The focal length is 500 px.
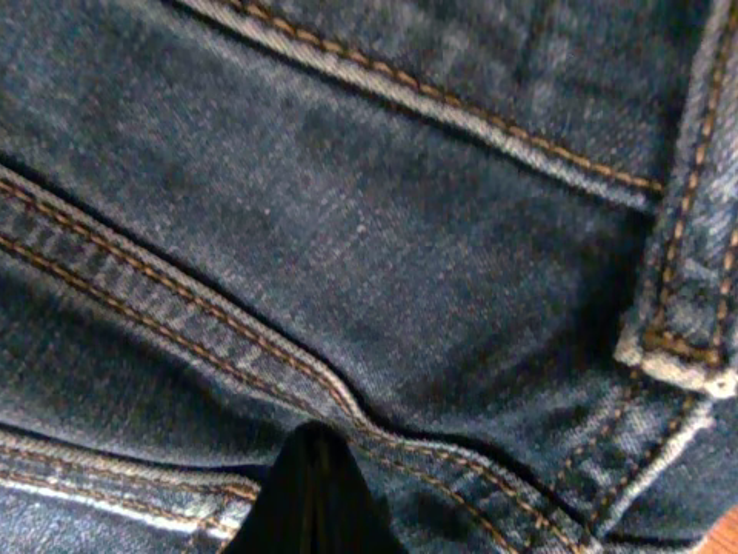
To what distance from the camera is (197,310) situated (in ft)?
0.288

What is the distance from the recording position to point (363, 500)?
66 mm

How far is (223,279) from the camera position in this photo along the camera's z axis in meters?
0.088

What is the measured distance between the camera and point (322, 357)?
9.5cm

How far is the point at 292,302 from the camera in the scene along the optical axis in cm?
9.1

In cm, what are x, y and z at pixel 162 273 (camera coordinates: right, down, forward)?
(-3.7, -0.1, 8.5)

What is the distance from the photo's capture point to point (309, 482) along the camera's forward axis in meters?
0.072

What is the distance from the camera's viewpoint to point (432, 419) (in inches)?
3.92

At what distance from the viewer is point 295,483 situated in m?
0.070

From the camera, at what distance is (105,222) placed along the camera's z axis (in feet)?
0.268

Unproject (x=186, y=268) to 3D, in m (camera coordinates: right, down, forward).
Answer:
(-0.032, -0.002, 0.086)
